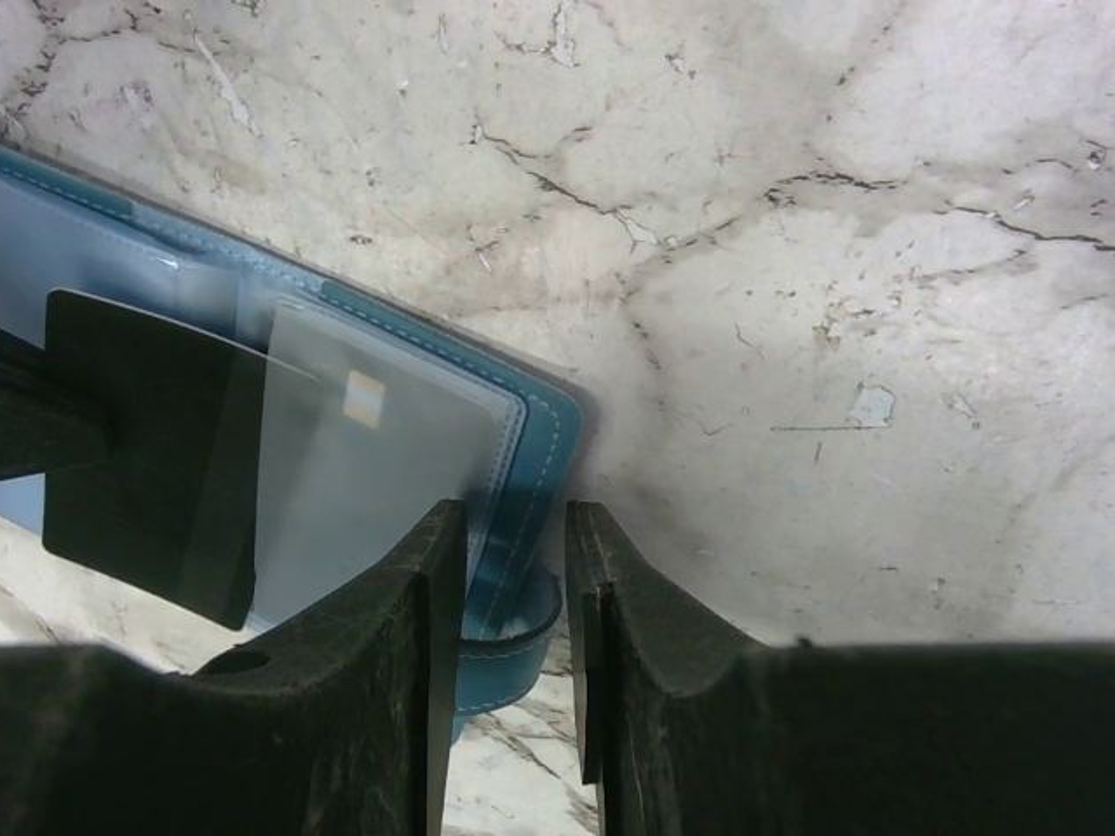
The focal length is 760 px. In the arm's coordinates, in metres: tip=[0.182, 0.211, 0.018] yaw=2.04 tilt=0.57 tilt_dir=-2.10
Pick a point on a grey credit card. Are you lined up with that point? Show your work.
Grey credit card: at (396, 439)
Where the gripper would land: (521, 511)
Error right in the image ~ -0.026 m
Error up in the image ~ 0.012 m
Image right, in the arm's axes = (cos(yaw), sin(yaw)) = (cos(2.04), sin(2.04)) = (-0.452, 0.892)
Image up, in the arm's axes = (-sin(yaw), cos(yaw)) = (-0.892, -0.452)
Move = error right * image right + error up * image up = -0.026 * (-0.452, 0.892) + 0.012 * (-0.892, -0.452) = (0.001, -0.029) m
Goal = tip + move = (0.182, 0.211) + (0.001, -0.029) = (0.183, 0.182) m
Distance to move = sqrt(0.001**2 + (-0.029)**2) = 0.029 m
Lined up (within 0.02 m)? 0.029 >= 0.02, so no
